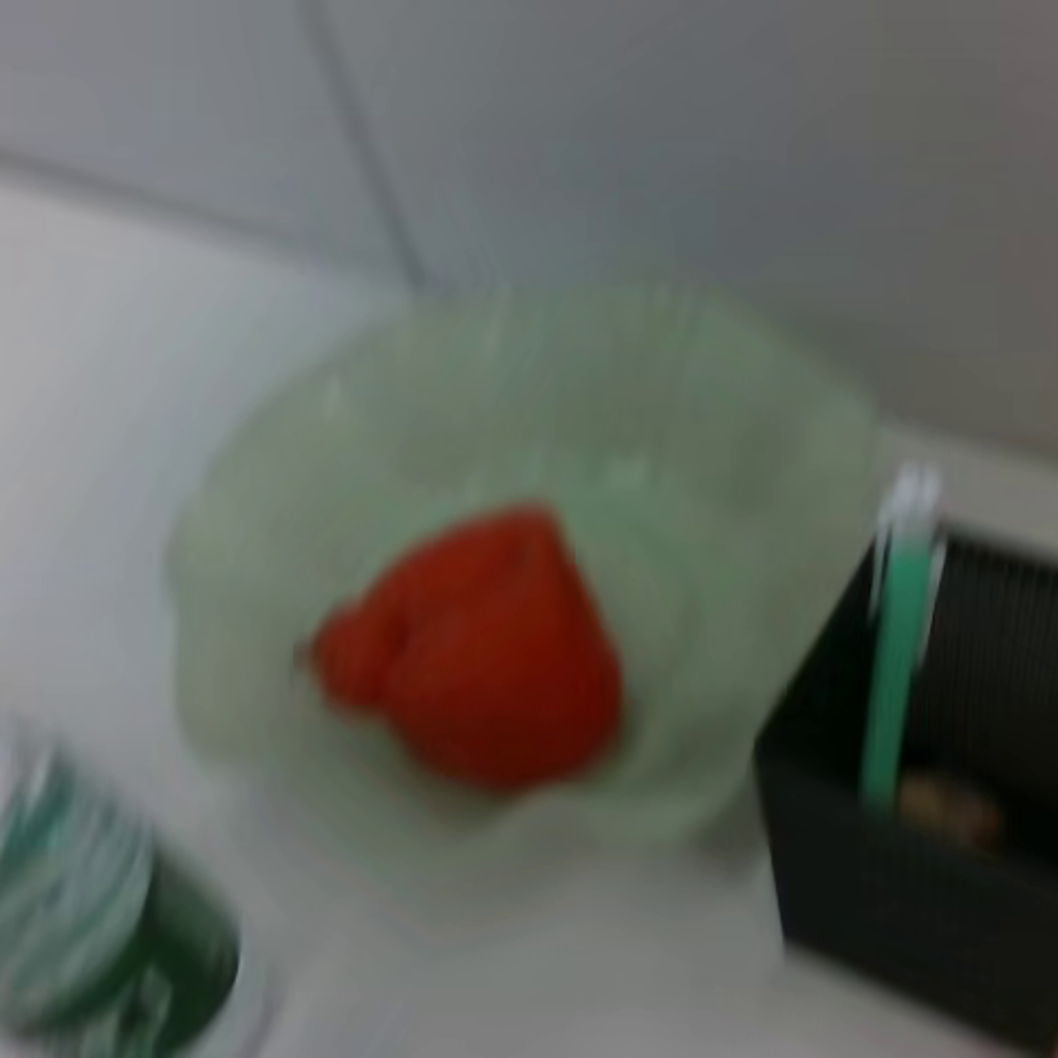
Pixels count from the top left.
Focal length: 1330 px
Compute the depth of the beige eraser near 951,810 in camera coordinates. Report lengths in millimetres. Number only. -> 355
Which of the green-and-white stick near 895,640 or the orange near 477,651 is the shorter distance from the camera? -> green-and-white stick
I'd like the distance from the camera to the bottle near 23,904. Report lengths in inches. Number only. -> 10.8
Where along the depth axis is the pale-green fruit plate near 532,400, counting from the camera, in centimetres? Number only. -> 45.4
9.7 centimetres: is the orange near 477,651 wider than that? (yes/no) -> No.
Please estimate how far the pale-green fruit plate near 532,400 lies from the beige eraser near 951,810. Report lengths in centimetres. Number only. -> 19.3
